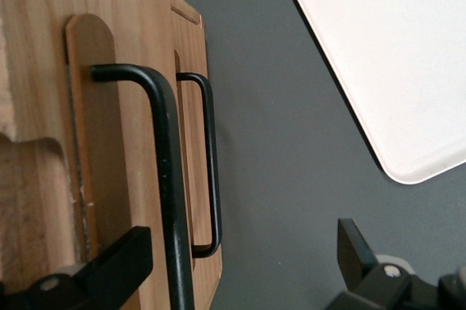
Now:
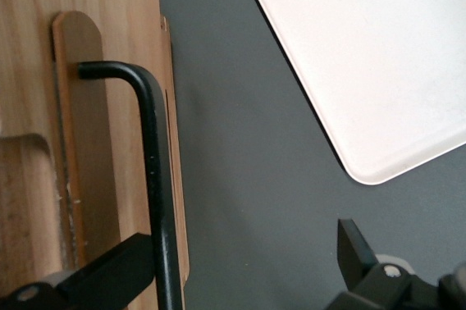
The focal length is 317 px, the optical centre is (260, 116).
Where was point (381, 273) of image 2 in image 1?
on the gripper
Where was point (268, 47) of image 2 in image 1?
[304, 45]
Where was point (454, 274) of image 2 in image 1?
on the gripper
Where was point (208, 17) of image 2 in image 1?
[244, 14]
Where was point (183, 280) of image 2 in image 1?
[217, 278]
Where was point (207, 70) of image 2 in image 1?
[242, 68]
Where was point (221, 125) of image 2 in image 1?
[256, 124]
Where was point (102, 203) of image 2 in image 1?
moved
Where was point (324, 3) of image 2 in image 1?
[362, 0]
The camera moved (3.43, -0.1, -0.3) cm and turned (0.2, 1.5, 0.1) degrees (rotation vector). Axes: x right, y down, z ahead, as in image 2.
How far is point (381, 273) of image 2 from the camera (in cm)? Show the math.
Same point in image 1: it moves with the camera, so can't triangulate
Depth: about 9.4 cm
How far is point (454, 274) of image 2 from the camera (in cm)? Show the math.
Same point in image 1: it moves with the camera, so can't triangulate
Depth: about 9.2 cm
